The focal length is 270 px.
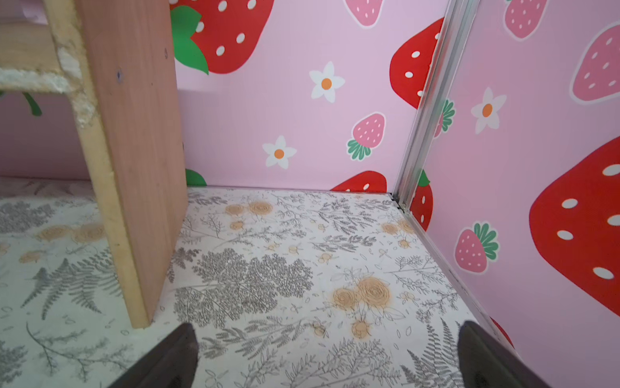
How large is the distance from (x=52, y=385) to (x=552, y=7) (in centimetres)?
59.8

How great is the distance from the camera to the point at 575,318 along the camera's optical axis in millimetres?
263

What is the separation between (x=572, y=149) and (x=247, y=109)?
44.8 centimetres

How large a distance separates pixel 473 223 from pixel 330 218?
0.750ft

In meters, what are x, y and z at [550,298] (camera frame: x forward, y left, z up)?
(0.288, -0.275, -0.111)

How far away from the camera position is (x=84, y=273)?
0.309 metres

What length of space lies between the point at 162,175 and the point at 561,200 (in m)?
0.440

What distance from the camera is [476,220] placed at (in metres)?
0.400

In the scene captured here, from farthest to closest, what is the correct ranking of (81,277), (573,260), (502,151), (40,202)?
1. (40,202)
2. (502,151)
3. (81,277)
4. (573,260)

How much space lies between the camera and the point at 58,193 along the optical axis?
42.0cm

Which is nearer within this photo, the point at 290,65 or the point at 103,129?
the point at 103,129

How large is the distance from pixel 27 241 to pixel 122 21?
29.8cm

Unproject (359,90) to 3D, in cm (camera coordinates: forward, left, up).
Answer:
(47.8, -9.2, 17.8)

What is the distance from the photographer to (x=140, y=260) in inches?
9.52

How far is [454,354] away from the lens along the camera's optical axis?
27.6 centimetres

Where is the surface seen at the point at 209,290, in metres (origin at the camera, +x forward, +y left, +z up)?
(0.308, 0.110, -0.100)

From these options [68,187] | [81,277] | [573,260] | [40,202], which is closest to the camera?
[573,260]

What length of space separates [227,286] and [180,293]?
0.157 feet

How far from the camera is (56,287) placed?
0.961ft

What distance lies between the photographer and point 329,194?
522 millimetres

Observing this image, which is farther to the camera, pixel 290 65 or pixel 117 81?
pixel 290 65

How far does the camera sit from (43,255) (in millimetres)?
323

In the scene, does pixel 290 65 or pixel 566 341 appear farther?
pixel 290 65
